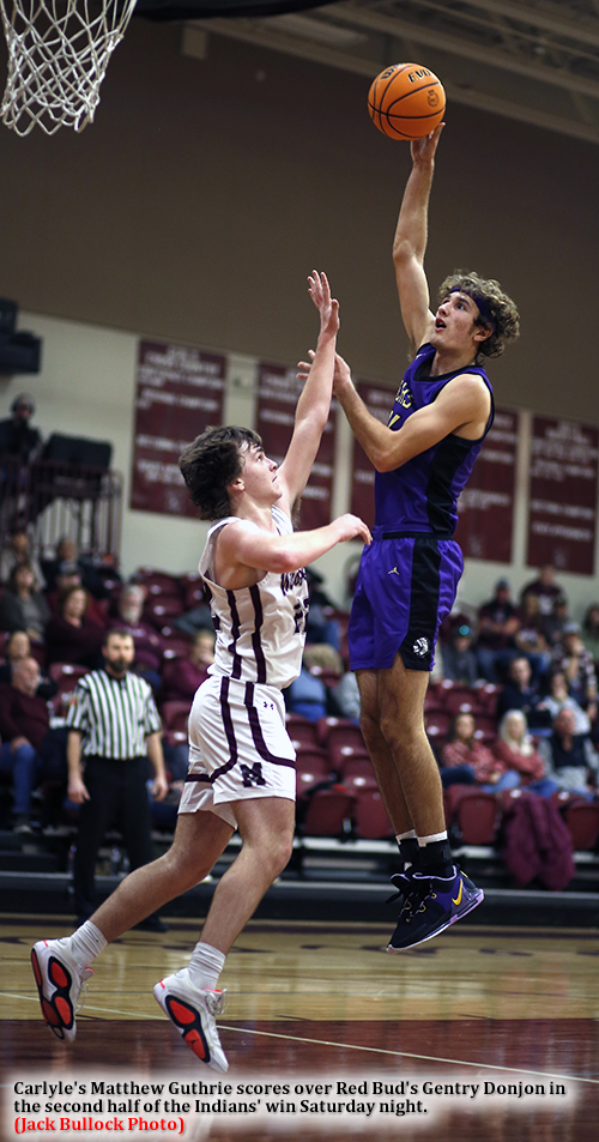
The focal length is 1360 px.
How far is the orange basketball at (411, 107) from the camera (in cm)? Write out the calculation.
Opposite edges: (367, 102), (446, 102)
Actual size ≈ 28.1 cm
Size in pixels = 446 - 367 = 79 px
Depth = focal length · actual size / size in pixels = 1360 · 28.1 / 79 = 483.7 cm
